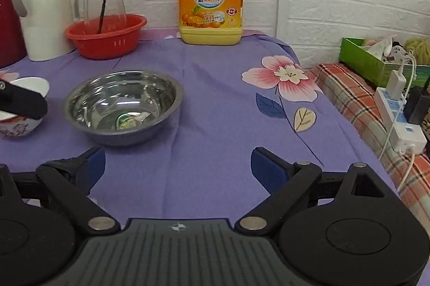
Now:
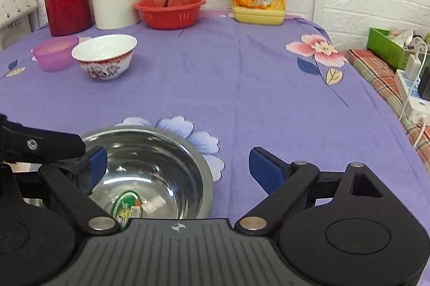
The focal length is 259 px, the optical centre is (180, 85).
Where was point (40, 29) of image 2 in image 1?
out of view
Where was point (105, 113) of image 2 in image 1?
hidden
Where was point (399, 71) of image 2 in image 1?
[379, 89]
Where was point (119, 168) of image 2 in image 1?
hidden
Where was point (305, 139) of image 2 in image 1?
hidden
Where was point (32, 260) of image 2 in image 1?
on the gripper
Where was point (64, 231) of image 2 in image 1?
on the gripper
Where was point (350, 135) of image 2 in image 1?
hidden
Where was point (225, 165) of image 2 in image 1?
hidden
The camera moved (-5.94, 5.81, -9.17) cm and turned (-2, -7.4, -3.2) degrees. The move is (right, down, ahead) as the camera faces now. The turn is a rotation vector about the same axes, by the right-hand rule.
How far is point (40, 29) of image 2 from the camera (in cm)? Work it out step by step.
Same point in image 1: out of view, so can't triangulate
Depth: about 76.1 cm
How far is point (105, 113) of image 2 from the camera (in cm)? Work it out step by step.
Same point in image 1: hidden, so can't triangulate
Depth: about 33.7 cm
